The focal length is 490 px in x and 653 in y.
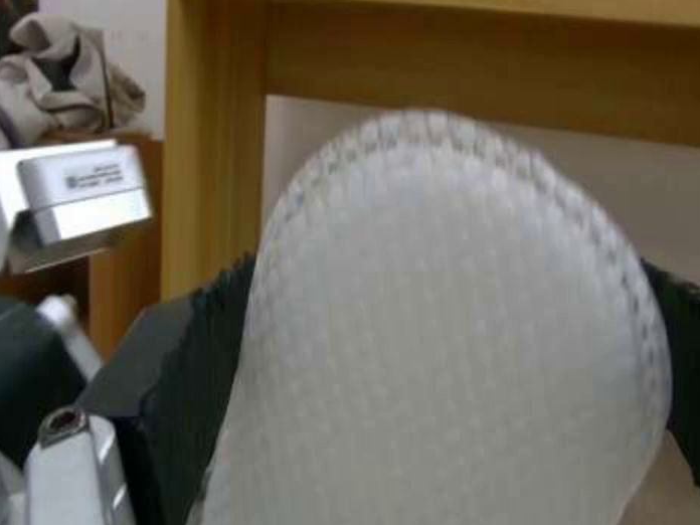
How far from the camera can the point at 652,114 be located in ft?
3.656

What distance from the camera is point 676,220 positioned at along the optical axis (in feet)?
4.051

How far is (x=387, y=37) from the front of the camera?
4.126ft

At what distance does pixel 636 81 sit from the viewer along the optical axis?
1.111 metres

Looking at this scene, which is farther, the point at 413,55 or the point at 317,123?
the point at 317,123

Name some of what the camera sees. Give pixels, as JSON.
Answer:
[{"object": "slipper", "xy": [441, 371]}]

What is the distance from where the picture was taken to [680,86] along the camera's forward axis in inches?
42.66

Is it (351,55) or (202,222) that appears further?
(351,55)

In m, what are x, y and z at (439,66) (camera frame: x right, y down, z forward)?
(0.229, -0.372, 1.235)

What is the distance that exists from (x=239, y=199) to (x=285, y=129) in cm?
31.8

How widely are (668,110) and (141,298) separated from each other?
1.251 m

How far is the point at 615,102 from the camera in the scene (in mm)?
1134

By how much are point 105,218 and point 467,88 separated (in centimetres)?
114.4

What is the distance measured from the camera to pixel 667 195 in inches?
48.79

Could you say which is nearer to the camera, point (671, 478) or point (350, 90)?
point (671, 478)

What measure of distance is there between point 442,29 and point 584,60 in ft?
1.152

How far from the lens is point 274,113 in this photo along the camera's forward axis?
1504mm

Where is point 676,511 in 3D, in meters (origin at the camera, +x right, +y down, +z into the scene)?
(0.678, 0.388, 0.936)
